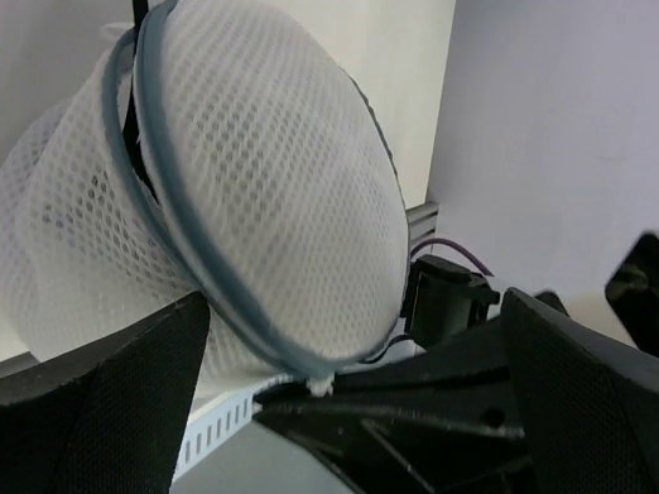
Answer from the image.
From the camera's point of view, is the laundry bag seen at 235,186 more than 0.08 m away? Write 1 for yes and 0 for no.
1

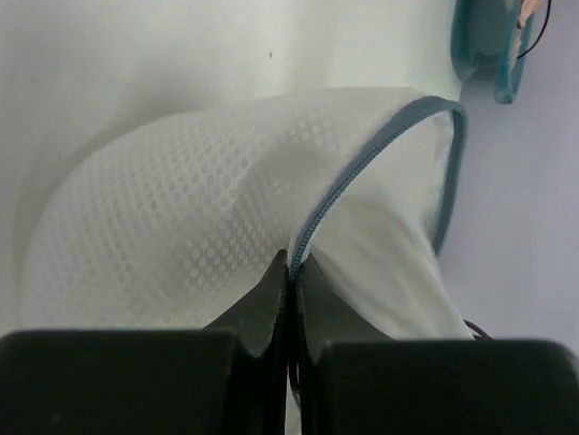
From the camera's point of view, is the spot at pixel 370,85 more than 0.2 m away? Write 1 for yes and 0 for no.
1

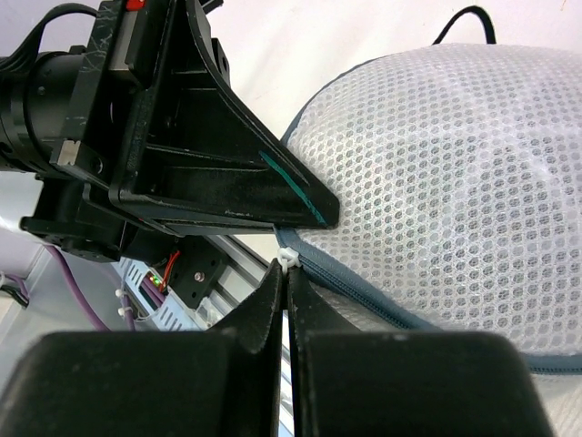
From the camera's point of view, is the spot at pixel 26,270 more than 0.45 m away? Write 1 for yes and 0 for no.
1

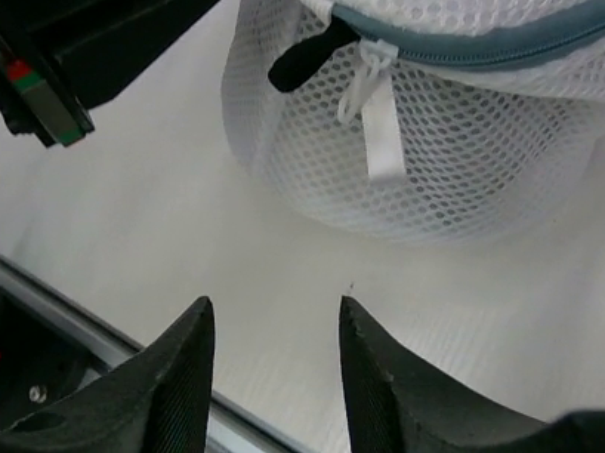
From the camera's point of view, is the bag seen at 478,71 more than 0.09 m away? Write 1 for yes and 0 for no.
1

